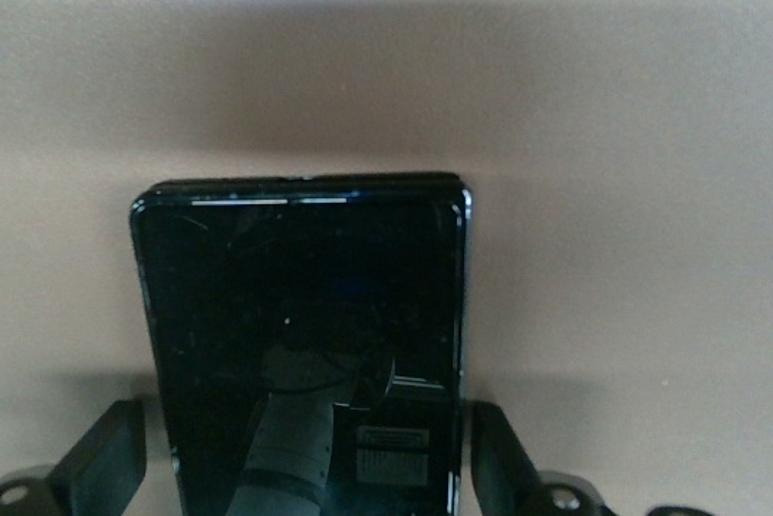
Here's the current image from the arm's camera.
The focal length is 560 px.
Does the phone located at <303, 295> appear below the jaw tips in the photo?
no
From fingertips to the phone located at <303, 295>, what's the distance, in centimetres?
6.0 cm
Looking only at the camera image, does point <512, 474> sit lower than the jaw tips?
yes
